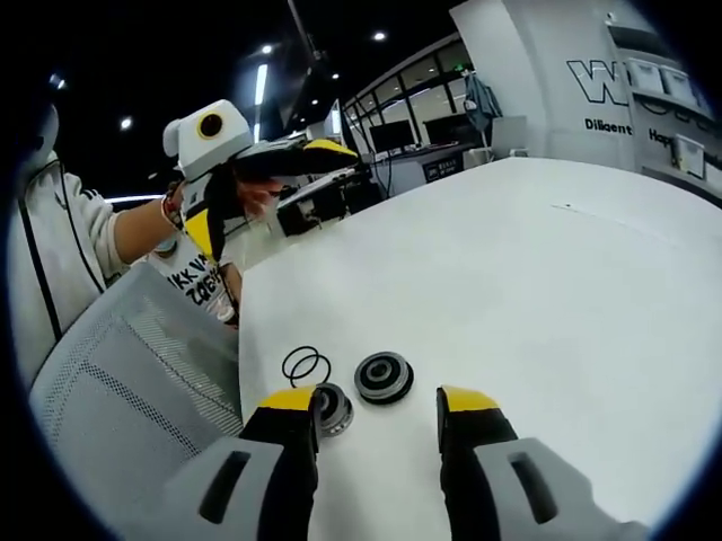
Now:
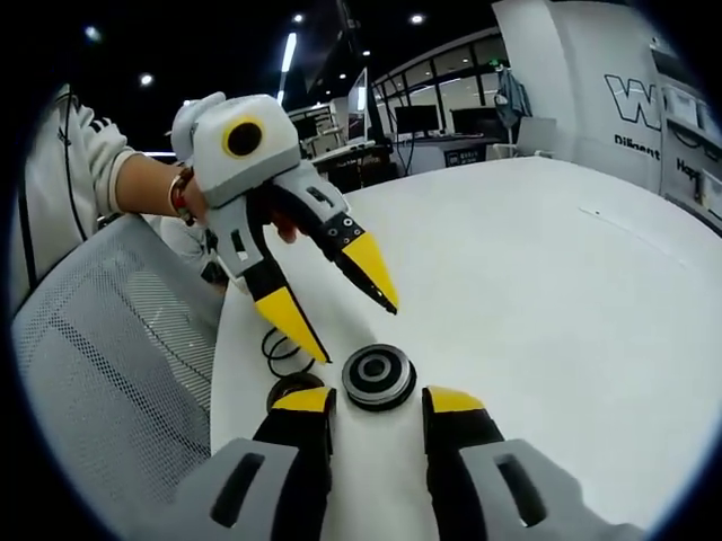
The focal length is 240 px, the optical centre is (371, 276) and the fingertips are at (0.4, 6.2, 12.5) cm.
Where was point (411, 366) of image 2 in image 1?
[408, 366]
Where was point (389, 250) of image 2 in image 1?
[381, 271]
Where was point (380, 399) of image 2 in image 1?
[384, 394]
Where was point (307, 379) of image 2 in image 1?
[325, 387]
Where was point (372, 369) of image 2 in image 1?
[377, 371]
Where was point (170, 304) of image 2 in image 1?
[190, 345]
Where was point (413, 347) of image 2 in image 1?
[412, 353]
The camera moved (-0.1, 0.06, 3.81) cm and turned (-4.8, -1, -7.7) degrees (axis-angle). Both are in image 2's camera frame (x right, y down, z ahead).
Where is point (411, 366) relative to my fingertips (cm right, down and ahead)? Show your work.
In image 1: (408, 366)
Lens distortion: small
Corrected for the turn = (408, 366) rotated by (4.8, 1, 7.7) degrees = (400, 348)
Shift in y = 348 - 366 = -18 px
Pixels from centre = 348 - 276 = 72 px
Depth = (focal length · move down - pixels from centre · move ahead) / shift = (240 · 0.06 - 72 · 3.81) / (-18) = (14.4 - 274.32) / (-18) = -259.92 / (-18) = 14.4 cm
Right of the camera ≈ 2.6 cm
Down from the camera ≈ 5.8 cm
From the fingertips = (right, down, depth) - fingertips = (2.6, 5.8, 14.4) - (0.4, 6.2, 12.5) = (2.2, -0.4, 1.9) cm
Is that point where the fingertips would close? no
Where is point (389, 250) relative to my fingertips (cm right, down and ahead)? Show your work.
In image 1: (381, 271)
Lens distortion: small
Corrected for the turn = (381, 271) rotated by (4.8, 1, 7.7) degrees = (387, 253)
Shift in y = 253 - 250 = 3 px, too small to triangulate
Depth ≈ 29.1 cm
Right of the camera = (x - centre x) · depth / focal length = (389 - 371) · 29.1 / 240 = 2.2 cm
Down from the camera = (y - centre y) · depth / focal length = (250 - 276) · 29.1 / 240 = -3.2 cm
From the fingertips = (right, down, depth) - fingertips = (2.2, -3.2, 29.1) - (0.4, 6.2, 12.5) = (1.8, -9.4, 16.6) cm
Is that point where the fingertips would close? no
